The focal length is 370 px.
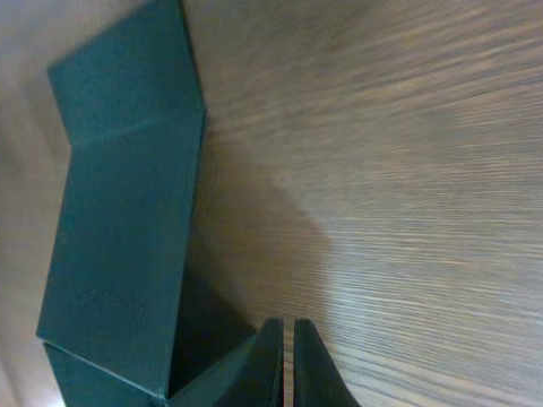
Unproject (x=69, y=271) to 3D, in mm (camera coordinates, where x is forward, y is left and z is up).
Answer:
(320, 172, -58)

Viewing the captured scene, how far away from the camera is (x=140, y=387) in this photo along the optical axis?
0.230 m

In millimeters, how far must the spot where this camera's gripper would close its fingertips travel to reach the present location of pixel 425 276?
115

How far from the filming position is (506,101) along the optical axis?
0.141m

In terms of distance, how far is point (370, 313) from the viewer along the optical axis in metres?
0.209

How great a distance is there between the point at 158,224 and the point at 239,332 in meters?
0.101

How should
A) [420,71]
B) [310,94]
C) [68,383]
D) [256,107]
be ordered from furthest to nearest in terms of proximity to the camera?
[68,383], [256,107], [310,94], [420,71]

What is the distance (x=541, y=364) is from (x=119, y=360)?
9.54 inches

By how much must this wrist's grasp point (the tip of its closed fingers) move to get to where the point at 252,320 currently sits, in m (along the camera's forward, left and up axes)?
(0.181, 0.018, -0.053)

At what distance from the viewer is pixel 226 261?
0.275m

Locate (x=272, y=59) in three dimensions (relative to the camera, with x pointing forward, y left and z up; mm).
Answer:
(204, 0, 80)

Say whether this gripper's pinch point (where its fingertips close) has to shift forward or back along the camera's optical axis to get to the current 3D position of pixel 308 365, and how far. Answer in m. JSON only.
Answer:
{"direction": "back", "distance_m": 0.028}

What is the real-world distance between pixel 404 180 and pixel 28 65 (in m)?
0.401

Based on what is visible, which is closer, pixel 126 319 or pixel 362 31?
pixel 362 31

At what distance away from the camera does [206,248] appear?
286mm

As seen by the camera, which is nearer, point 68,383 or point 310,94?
point 310,94

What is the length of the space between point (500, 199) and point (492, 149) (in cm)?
2.2

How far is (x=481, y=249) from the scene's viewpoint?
16.2cm

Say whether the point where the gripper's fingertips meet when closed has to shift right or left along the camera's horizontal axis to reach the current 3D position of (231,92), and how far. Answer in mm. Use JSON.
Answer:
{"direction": "left", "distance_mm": 29}

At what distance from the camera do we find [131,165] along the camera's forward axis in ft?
0.956

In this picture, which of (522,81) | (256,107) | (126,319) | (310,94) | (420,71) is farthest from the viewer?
(126,319)

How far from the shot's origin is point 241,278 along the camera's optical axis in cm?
27.0

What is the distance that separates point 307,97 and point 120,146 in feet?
0.607

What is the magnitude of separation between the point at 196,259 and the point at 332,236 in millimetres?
132

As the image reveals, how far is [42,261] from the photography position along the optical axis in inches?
20.61

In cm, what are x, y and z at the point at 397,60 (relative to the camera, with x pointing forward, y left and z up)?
(16.3, -5.7, 6.5)
